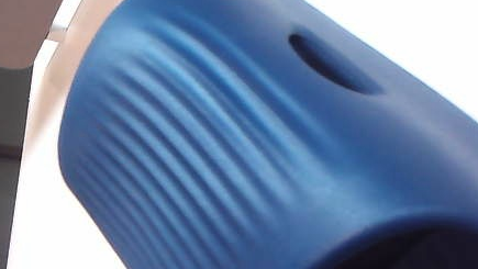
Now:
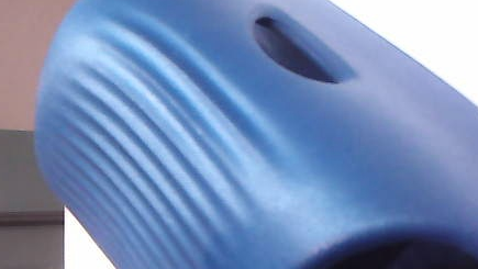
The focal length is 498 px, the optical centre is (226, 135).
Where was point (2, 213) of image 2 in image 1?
out of view
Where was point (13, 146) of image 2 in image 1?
out of view
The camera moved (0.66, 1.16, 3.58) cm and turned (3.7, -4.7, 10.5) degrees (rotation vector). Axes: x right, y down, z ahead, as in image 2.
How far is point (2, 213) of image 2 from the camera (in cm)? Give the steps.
In image 1: out of view, so can't triangulate
Estimated depth ≈ 273.0 cm
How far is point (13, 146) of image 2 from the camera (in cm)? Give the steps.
In image 1: out of view, so can't triangulate
Estimated depth ≈ 295.7 cm
